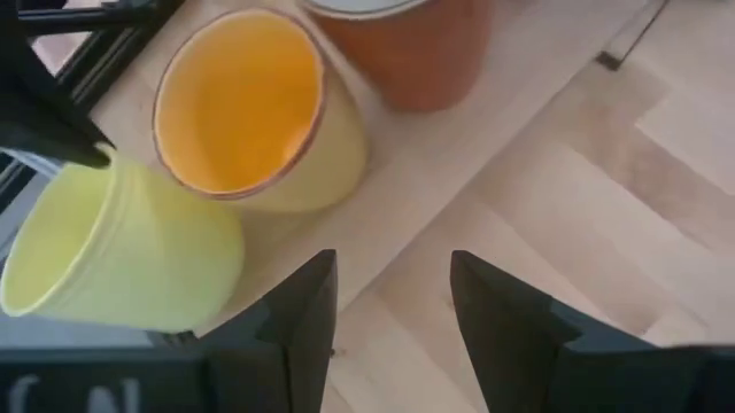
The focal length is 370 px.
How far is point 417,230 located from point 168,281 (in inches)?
5.73

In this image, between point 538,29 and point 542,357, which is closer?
point 542,357

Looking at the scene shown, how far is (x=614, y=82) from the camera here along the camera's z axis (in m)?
0.35

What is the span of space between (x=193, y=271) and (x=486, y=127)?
0.19 m

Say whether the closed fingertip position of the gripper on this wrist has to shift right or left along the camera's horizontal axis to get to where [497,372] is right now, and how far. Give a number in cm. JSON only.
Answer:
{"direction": "right", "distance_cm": 1.7}

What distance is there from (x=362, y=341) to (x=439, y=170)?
0.22m

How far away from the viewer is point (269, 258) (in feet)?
0.85

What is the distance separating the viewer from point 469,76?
0.687 feet

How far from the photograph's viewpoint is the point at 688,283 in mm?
306

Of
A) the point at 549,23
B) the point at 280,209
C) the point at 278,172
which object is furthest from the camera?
the point at 549,23

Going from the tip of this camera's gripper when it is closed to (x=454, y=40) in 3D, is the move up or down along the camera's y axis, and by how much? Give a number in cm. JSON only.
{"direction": "up", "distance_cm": 9.0}

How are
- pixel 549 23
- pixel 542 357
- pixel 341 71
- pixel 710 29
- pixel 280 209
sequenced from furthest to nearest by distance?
1. pixel 710 29
2. pixel 341 71
3. pixel 549 23
4. pixel 280 209
5. pixel 542 357

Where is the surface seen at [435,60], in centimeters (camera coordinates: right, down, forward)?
(3.1, -6.7, 16.9)

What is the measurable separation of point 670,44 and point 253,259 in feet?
1.34

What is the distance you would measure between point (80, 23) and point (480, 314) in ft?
1.97

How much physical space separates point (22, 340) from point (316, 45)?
67.4cm

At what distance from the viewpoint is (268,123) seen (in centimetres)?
22.0

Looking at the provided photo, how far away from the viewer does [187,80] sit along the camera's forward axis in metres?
0.18

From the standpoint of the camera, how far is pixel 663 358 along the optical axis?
4.1 centimetres

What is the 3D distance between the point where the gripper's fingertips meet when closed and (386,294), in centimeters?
28.0

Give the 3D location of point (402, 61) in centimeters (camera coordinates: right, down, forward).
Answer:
(1.6, -6.4, 16.4)

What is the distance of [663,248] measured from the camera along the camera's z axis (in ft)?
1.03

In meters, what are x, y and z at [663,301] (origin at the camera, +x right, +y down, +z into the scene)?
(0.248, 0.078, 0.309)

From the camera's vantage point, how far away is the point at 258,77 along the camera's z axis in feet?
0.64

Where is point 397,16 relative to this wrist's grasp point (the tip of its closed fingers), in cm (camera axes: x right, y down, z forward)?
(0.0, -8.6, 2.2)

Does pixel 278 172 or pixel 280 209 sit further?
pixel 280 209

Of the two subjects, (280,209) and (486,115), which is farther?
(486,115)
